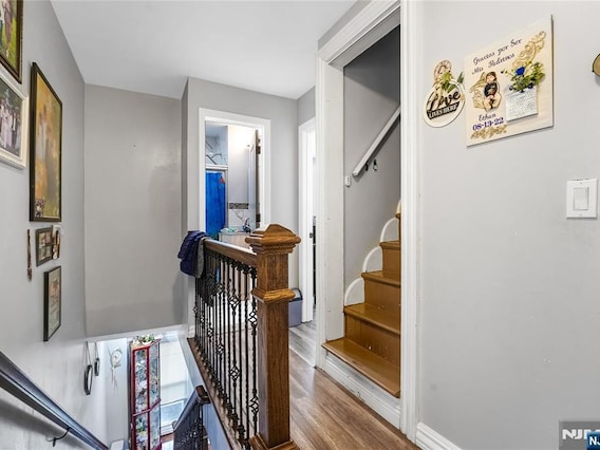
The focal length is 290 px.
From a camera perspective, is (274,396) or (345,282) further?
(345,282)

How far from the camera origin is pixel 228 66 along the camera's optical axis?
2712 millimetres

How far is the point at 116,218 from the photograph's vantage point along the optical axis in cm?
313

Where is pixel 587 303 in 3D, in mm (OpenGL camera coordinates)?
(911, -250, -952)

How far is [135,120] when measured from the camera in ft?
10.5

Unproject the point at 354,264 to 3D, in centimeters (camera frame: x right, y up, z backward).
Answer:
(44, -32, -235)

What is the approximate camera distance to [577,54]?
0.97m

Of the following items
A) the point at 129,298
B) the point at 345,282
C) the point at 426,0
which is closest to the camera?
the point at 426,0

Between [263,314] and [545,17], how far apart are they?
4.95 feet

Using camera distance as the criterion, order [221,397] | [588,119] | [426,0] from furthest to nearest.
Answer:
[221,397] → [426,0] → [588,119]

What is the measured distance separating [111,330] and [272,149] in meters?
2.72

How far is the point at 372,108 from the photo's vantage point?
8.04 feet

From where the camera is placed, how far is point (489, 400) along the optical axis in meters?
1.21

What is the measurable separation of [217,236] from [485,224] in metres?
3.99

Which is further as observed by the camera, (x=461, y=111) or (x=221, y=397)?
(x=221, y=397)

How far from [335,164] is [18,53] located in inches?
74.9

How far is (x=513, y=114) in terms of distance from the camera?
1123 mm

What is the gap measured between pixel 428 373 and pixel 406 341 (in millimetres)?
167

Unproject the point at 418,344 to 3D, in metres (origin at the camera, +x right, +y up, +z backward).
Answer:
(0.61, -0.62, -1.50)

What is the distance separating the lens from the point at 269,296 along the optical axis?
3.94ft

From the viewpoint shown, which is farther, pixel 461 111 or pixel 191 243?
pixel 191 243

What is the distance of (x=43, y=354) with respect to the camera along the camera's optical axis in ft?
5.55

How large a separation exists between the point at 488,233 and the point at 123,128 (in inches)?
139
